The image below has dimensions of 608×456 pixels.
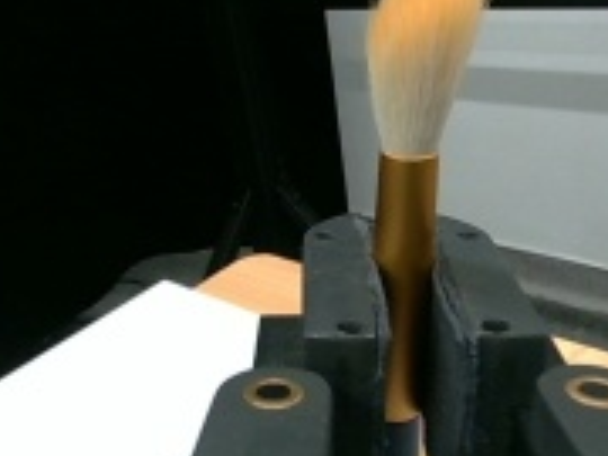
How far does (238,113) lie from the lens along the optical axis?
1528 millimetres

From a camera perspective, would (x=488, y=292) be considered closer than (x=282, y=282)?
Yes

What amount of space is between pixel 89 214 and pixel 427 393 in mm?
1496

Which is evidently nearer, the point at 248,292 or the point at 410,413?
the point at 410,413

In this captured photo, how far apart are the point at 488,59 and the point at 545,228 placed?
366mm

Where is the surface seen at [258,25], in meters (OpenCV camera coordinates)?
(-0.091, -0.409, 1.486)

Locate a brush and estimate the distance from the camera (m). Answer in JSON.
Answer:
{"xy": [407, 251], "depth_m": 0.093}

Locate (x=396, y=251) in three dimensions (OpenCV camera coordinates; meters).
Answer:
(0.012, 0.003, 0.094)

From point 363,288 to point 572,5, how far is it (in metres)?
1.00

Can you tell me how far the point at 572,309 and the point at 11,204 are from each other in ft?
3.65

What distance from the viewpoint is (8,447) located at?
44.5cm

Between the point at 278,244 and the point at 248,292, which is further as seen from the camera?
the point at 278,244

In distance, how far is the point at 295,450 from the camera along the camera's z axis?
6.2cm

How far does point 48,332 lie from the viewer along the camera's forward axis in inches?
59.12

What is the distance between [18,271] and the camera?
142.0 centimetres

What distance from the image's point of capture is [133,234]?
161.5cm

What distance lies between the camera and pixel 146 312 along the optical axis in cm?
56.2

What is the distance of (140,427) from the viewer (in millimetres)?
442
